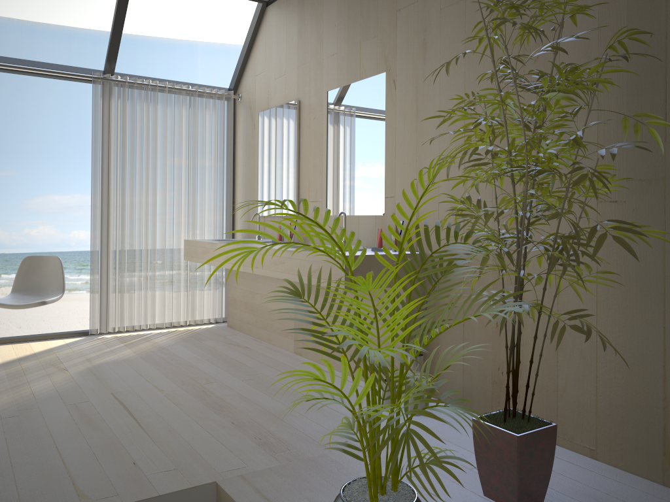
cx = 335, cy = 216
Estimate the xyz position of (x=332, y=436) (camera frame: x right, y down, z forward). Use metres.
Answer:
(-0.01, 0.97, 2.54)

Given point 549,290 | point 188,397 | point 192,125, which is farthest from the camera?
point 192,125

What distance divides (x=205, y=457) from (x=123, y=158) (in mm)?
3044

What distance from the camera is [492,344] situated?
2770mm

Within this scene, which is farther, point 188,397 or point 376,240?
point 376,240

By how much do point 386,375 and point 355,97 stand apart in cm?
274

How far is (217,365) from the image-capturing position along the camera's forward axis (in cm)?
376

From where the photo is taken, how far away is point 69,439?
8.13 ft

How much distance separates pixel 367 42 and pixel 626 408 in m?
2.49

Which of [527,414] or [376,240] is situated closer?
[527,414]

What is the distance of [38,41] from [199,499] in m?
14.2

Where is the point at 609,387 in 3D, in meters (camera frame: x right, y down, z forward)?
(1.08, 0.67, 2.27)

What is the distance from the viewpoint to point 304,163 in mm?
4274

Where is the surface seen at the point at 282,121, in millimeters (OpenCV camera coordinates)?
(-411, -738, 4524)

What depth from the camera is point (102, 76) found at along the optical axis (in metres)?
4.65

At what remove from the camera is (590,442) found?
7.67 feet

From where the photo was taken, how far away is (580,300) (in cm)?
238

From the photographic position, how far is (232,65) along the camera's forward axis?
49.7ft

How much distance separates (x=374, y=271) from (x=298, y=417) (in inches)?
31.7

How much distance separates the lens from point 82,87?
45.9ft

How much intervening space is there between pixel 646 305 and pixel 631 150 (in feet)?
1.93

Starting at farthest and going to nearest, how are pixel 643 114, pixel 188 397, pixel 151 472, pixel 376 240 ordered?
pixel 376 240
pixel 188 397
pixel 151 472
pixel 643 114

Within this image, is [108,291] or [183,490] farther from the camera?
[108,291]
